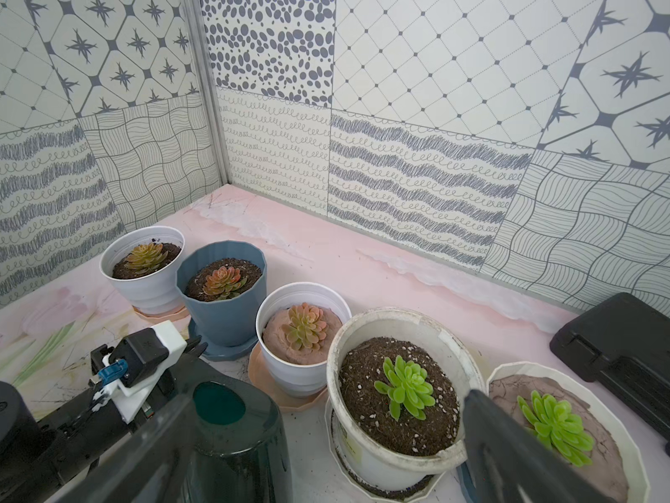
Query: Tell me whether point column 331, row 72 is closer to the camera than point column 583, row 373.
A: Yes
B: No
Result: B: No
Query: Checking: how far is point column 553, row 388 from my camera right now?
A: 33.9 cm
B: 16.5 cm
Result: A: 33.9 cm
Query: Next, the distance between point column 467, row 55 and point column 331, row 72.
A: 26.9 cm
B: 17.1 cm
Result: A: 26.9 cm
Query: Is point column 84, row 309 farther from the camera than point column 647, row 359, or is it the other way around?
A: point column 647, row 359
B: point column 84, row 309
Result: B: point column 84, row 309
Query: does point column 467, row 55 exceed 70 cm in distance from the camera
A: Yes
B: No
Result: B: No
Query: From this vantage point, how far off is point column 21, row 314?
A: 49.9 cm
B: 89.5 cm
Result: A: 49.9 cm
